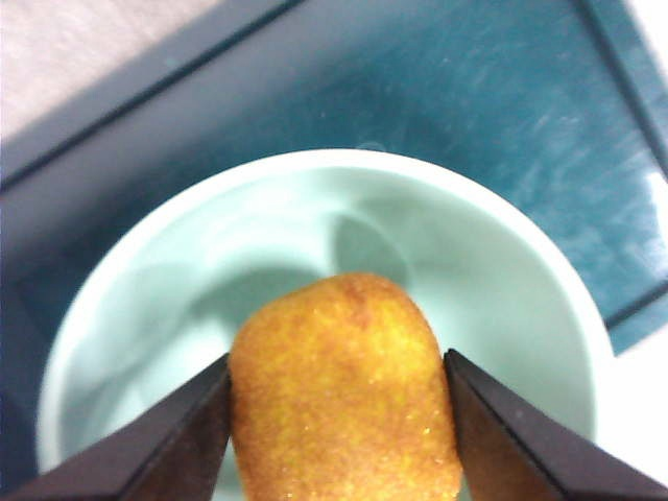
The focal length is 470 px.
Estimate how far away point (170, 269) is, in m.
0.14
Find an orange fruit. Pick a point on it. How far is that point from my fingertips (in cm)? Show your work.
Where the fingertips would meet: at (345, 364), depth ≈ 12.3 cm
Orange fruit: at (341, 412), depth ≈ 10.1 cm
Ahead = object depth - fingertip depth = 10.1 - 12.3 = -2.2 cm
Right of the fingertips ≈ -0.1 cm
Down from the fingertips ≈ 0.5 cm
Total distance = √(ahead² + right² + down²) = √((-2.2)² + (-0.1)² + 0.5²) = 2.3 cm
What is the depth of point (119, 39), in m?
0.15
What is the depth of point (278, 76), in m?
0.15
